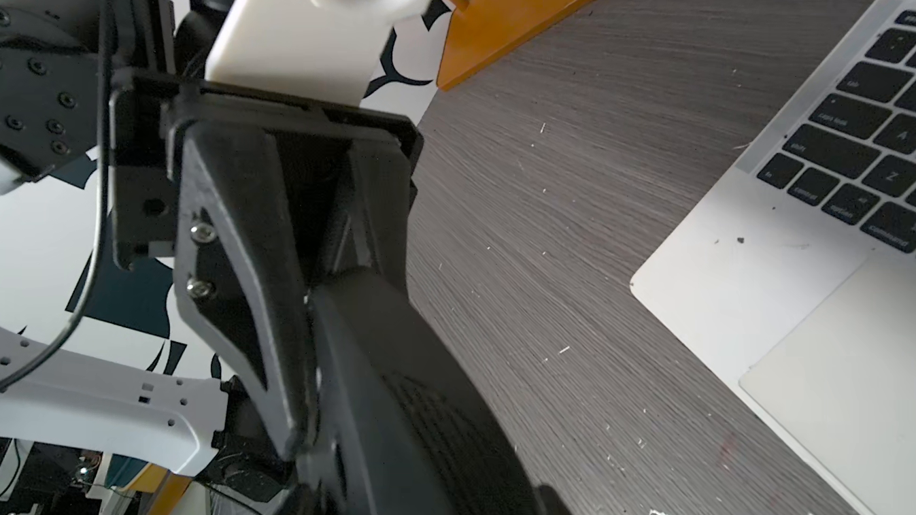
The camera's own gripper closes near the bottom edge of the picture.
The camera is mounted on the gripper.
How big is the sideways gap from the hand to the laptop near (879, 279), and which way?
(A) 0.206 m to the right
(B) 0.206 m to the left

A

